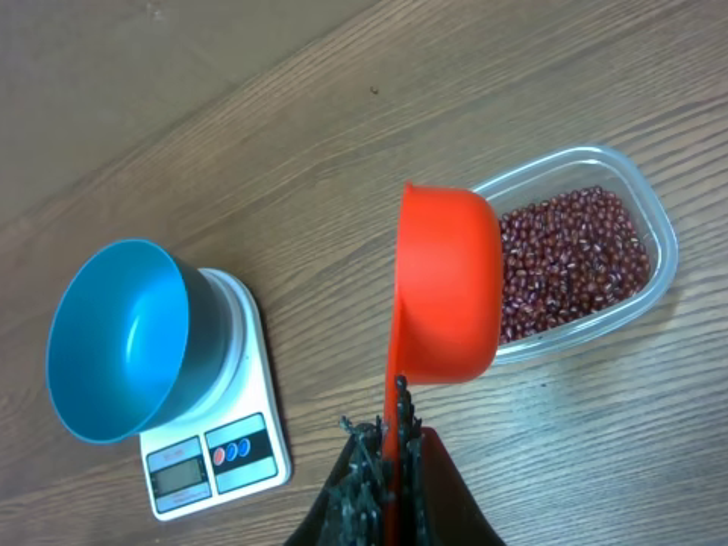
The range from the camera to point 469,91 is 43.4cm.
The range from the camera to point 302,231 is 48.7cm.
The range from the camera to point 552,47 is 40.5cm.
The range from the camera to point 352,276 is 44.7cm.
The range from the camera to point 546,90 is 39.9cm.
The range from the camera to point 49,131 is 59.8cm.
